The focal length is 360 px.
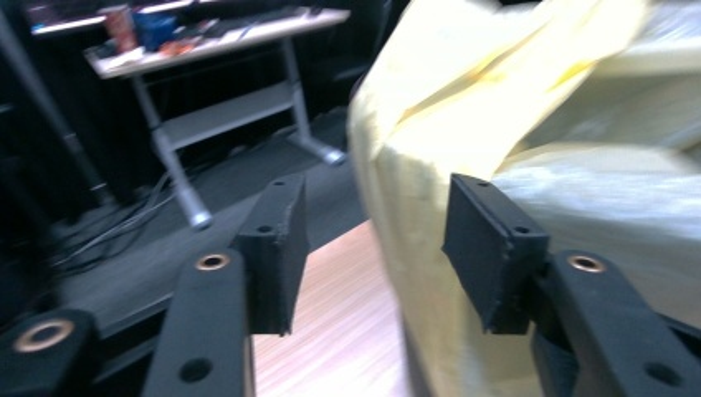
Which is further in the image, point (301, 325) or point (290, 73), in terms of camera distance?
point (290, 73)

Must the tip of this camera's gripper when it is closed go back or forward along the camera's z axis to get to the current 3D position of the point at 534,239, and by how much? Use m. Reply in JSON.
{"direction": "back", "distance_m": 0.041}

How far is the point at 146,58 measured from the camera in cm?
123.3

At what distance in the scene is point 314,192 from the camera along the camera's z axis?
5.863ft

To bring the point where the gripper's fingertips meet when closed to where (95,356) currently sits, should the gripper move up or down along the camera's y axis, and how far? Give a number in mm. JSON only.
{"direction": "down", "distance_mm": 18}

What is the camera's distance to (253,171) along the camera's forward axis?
2026mm

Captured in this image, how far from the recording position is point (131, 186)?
1863 mm

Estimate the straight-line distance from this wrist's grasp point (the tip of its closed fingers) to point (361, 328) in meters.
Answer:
0.30

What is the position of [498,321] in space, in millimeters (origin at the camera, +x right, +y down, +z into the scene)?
(34, 28, 82)

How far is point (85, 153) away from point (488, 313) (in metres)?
2.06

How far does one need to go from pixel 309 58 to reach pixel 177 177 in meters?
1.04

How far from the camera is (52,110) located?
156.7 centimetres

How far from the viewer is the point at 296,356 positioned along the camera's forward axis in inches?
14.38

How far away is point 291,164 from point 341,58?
0.72 m

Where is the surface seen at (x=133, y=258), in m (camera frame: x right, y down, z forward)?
(-0.922, 0.255, 1.513)

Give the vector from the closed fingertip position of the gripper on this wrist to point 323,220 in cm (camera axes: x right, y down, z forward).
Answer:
(-13.0, 9.0, 149.2)

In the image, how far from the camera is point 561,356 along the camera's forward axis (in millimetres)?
66

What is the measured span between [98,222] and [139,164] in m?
0.35

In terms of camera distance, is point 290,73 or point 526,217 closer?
point 526,217

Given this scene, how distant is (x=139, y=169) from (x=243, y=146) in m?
0.60

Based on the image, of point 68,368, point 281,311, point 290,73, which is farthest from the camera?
point 290,73

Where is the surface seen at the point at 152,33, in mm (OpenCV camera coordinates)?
(-700, -586, 1263)

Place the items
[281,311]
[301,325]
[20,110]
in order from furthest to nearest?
[20,110] > [301,325] > [281,311]

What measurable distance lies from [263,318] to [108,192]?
83.50 inches

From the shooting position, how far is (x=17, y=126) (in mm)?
1536

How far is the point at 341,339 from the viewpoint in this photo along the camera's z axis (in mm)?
376
